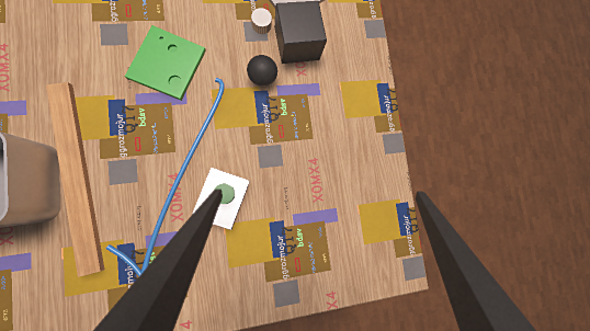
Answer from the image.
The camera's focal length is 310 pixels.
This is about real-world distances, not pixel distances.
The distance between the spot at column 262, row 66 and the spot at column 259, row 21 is 8 cm.
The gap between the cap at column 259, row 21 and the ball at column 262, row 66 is 4 cm.
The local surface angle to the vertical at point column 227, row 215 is 89°.
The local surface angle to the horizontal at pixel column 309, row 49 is 90°.
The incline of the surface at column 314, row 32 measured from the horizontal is 0°.
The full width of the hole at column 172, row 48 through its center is 1 cm.
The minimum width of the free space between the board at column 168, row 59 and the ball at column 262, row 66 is 6 cm.
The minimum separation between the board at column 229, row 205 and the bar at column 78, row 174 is 11 cm.
